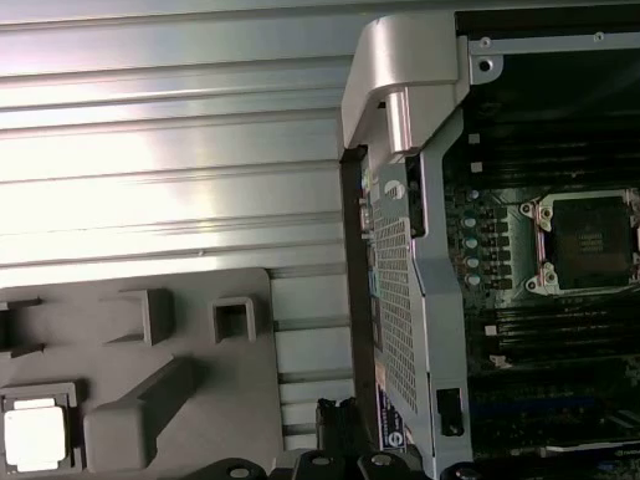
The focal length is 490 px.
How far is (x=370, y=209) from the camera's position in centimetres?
33.1

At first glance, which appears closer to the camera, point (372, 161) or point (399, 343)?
point (399, 343)

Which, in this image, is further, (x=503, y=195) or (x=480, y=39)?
(x=503, y=195)

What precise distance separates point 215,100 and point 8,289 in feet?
0.690

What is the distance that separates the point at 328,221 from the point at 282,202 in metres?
0.038

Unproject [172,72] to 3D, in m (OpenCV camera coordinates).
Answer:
(-0.112, -0.127, 0.375)

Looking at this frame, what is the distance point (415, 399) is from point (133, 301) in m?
0.227

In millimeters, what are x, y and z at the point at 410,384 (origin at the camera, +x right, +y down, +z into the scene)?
(45, 71, 240)

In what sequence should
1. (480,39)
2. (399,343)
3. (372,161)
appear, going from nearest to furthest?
(480,39) < (399,343) < (372,161)

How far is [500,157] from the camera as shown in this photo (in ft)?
1.182

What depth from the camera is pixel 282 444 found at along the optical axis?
36.1cm

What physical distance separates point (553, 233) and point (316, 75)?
0.211 metres

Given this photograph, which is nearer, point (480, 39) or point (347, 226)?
point (480, 39)

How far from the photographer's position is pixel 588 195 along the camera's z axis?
0.363 meters

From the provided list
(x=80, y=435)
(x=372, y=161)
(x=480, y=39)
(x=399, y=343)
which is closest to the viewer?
(x=480, y=39)

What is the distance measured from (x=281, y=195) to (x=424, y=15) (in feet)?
0.620

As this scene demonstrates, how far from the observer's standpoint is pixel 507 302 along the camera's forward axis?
35.8cm

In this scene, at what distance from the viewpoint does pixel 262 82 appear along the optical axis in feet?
1.235

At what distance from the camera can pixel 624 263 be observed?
14.19 inches

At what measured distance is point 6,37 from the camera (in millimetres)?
372

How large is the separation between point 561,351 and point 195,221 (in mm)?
284

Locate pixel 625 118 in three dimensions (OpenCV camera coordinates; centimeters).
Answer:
(22.5, -8.9, 36.5)

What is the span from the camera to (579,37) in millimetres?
214
